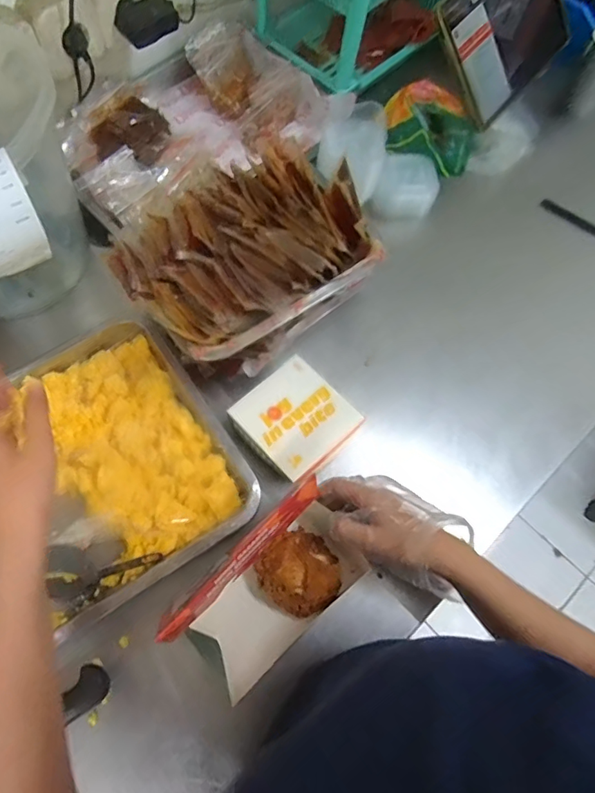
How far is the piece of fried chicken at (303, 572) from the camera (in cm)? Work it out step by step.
Edge pixels: (272, 541), (325, 608)
Real span ≈ 8.8 cm
Apparent span = √((325 - 272)² + (608 - 541)²) = 85 px
Focal length ≈ 490 px
Distance = focal length × real span / apparent span = 490 × 8.8 / 85 = 50.7 cm
